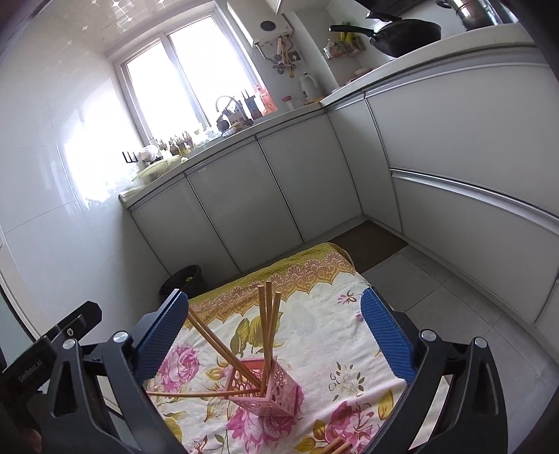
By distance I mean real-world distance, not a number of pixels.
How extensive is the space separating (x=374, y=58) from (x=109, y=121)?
6.016 feet

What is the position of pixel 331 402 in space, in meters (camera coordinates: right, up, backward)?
(0.088, -0.270, -0.251)

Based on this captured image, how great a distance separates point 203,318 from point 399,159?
851 millimetres

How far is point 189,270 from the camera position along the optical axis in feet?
3.631

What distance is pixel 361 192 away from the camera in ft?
3.728

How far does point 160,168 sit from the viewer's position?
1174 mm

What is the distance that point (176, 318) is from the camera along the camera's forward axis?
0.093 metres

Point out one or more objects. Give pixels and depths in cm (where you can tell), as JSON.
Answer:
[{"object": "pink lattice basket", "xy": [271, 391], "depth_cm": 22.6}, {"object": "black waste bin", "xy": [183, 280]}, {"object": "floral cloth", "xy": [331, 331], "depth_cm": 38.5}]

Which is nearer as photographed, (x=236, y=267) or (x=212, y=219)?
(x=212, y=219)

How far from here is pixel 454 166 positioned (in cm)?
42.1

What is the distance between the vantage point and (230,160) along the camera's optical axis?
3.356 ft

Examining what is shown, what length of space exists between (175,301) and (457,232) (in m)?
0.756

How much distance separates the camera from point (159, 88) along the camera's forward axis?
135.9cm

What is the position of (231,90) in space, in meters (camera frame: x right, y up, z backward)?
(-0.362, 1.138, -1.456)

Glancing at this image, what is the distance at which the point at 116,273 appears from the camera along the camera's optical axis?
73.3cm

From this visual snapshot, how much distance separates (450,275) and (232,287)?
837 millimetres

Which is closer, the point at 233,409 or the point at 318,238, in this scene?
the point at 233,409

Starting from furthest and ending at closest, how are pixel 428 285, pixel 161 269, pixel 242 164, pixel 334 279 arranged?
pixel 161 269 > pixel 242 164 > pixel 428 285 > pixel 334 279
